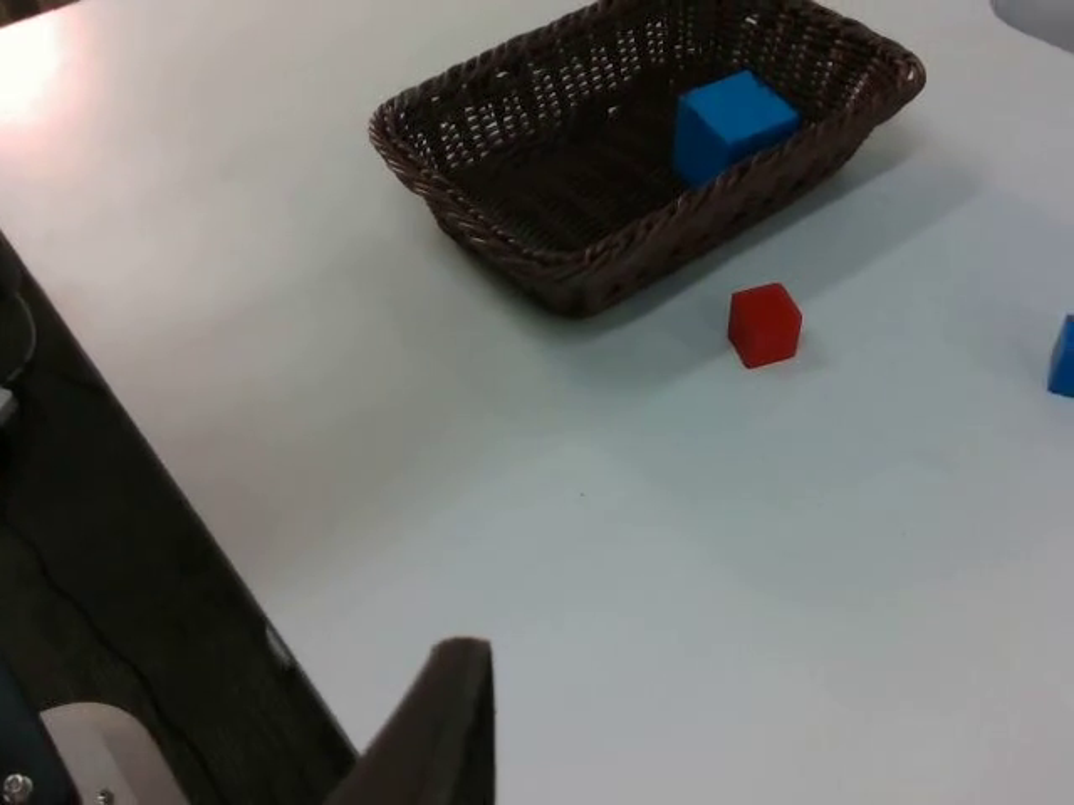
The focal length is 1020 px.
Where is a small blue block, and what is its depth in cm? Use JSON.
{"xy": [1061, 378], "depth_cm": 51.0}
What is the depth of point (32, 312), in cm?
170.4
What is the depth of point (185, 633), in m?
1.309
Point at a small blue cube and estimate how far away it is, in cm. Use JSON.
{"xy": [732, 118], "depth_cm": 57.4}
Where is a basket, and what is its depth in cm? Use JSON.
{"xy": [534, 150], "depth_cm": 65.3}
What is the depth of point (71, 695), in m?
1.257
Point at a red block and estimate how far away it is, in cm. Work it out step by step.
Position in the image: (766, 317)
Edges: (755, 287), (773, 360)
Apparent span = sqrt((773 - 755)^2 + (360 - 287)^2) = 75 px
Real span: about 3.9 cm
Distance from the camera = focal length * real span / apparent span = 1020 * 3.9 / 75 = 53.0 cm
